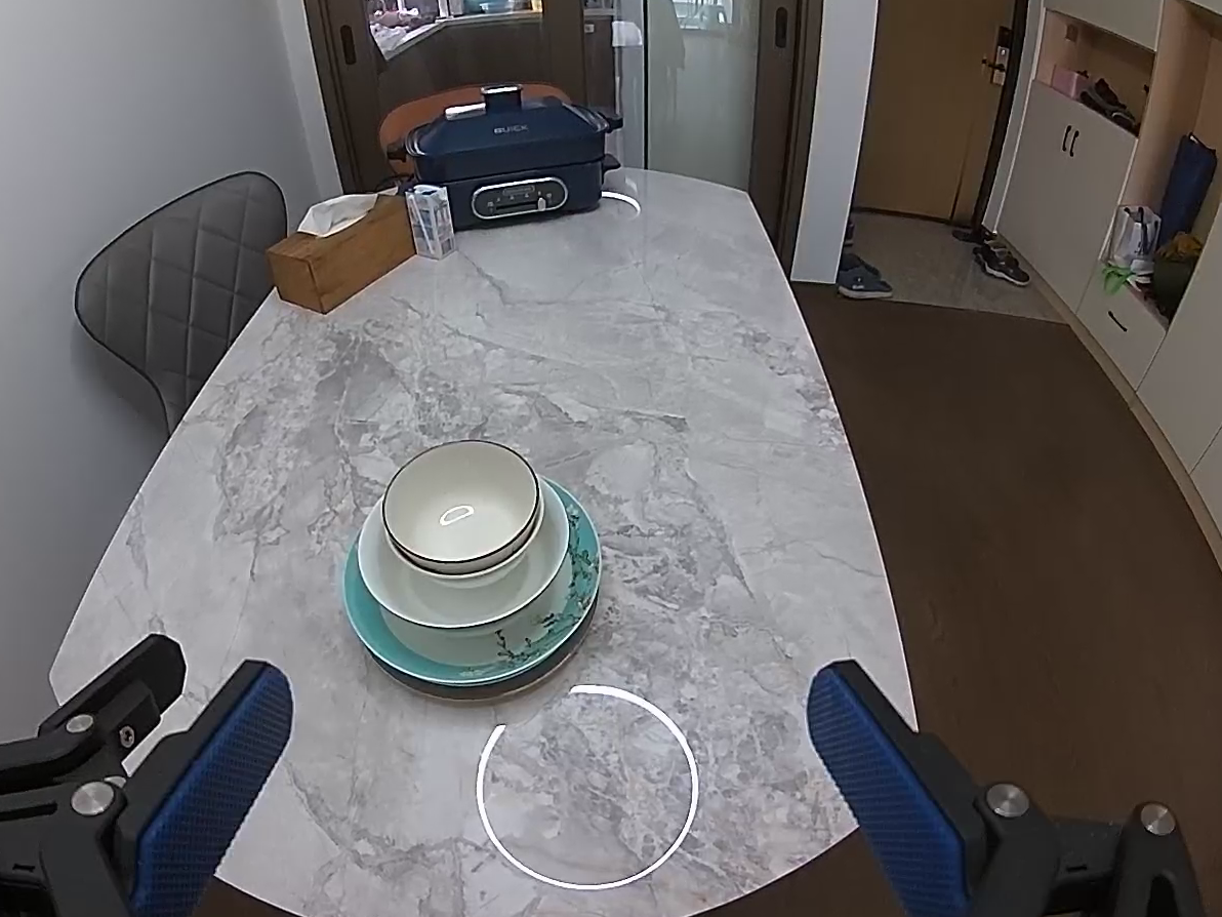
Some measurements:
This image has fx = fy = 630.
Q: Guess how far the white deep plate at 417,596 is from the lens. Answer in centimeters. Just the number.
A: 43.4
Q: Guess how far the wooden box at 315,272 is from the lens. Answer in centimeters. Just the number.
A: 79.6
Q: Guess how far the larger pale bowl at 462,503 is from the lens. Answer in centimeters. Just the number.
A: 46.2
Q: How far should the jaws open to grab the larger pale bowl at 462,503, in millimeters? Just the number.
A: 116
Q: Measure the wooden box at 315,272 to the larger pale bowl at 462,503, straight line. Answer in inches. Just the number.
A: 20.6
